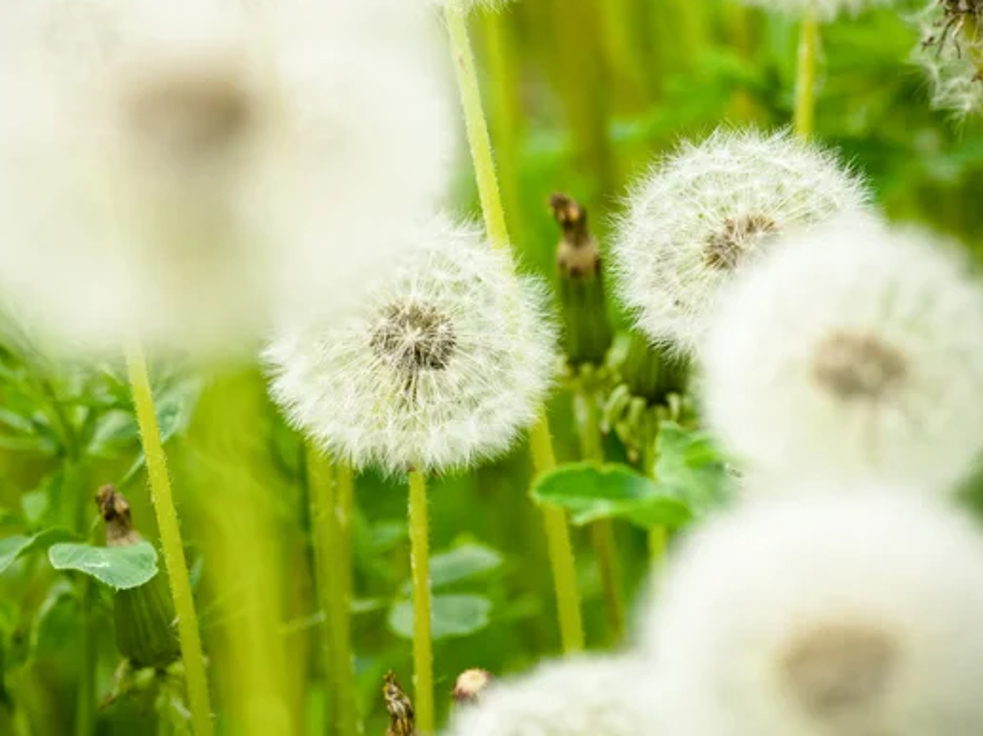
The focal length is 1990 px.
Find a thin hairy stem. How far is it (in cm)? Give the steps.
Position in the image: (421, 603)
Edges: (415, 470), (424, 735)
Span in the image = sqrt((424 - 415)**2 + (735 - 470)**2) = 265 px
Actual span ~ 4.2 cm
Distance from the camera = focal length * actual span / span in the image = 1990 * 4.2 / 265 = 31.5 cm
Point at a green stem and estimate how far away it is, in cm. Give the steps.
Position in the image: (601, 525)
Edges: (582, 388), (618, 639)
Span in the image = sqrt((618 - 582)**2 + (639 - 388)**2) = 254 px
Actual span ~ 4.7 cm
Distance from the camera = focal length * actual span / span in the image = 1990 * 4.7 / 254 = 36.8 cm
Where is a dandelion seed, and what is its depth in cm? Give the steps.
Position in the image: (423, 360)
Edges: (293, 421), (544, 303)
Span in the image = sqrt((544 - 293)**2 + (421 - 303)**2) = 277 px
Actual span ~ 4.4 cm
Distance from the camera = focal length * actual span / span in the image = 1990 * 4.4 / 277 = 31.6 cm
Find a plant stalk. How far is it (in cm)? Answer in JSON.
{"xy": [502, 242], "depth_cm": 30.8}
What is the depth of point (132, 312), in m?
0.266
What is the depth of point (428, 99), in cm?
29.0
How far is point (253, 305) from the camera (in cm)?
26.8
